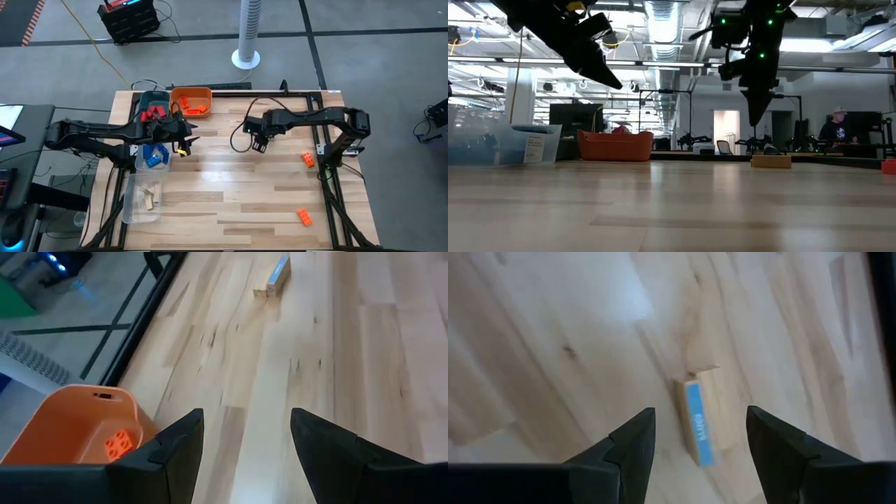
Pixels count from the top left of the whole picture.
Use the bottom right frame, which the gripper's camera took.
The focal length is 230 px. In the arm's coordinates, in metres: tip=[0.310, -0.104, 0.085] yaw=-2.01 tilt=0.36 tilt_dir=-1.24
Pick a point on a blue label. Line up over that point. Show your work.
Blue label: at (698, 420)
Going straight down, the gripper lands at: (661, 388)
Error right in the image ≈ 0.027 m
Error up in the image ≈ -0.024 m
Image right, in the arm's axes = (cos(yaw), sin(yaw)) = (cos(-2.01), sin(-2.01)) = (-0.425, -0.905)
Image up, in the arm's axes = (-sin(yaw), cos(yaw)) = (0.905, -0.425)
Move = error right × image right + error up × image up = 0.027 × (-0.425, -0.905) + (-0.024) × (0.905, -0.425) = (-0.033, -0.014) m
New position = tip + move = (0.310, -0.104) + (-0.033, -0.014) = (0.277, -0.118) m
Distance to move = √((-0.033)² + (-0.014)²) = 0.036 m
Lined up before moving (within 0.02 m)? 0.036 ≥ 0.02, so no
